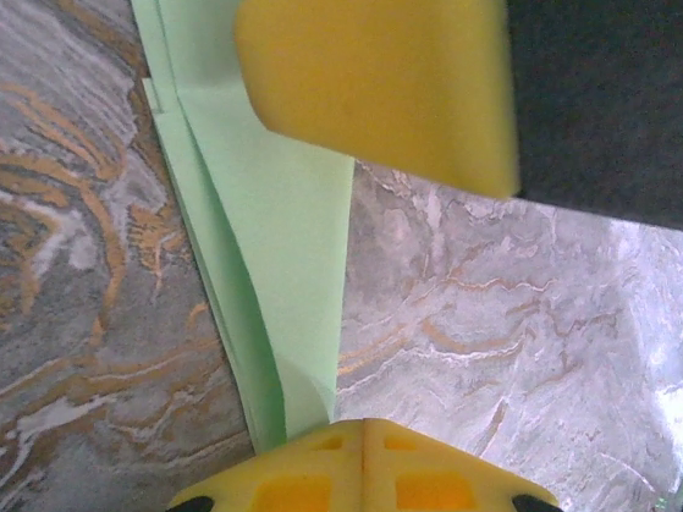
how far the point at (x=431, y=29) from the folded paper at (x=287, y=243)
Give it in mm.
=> ~49 mm
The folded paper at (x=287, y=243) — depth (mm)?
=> ~84 mm
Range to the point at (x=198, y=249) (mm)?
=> ~76 mm
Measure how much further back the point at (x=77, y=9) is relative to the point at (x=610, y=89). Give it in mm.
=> ~22 mm
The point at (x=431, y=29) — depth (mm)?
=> ~42 mm
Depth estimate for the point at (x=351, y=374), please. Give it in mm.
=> ~100 mm
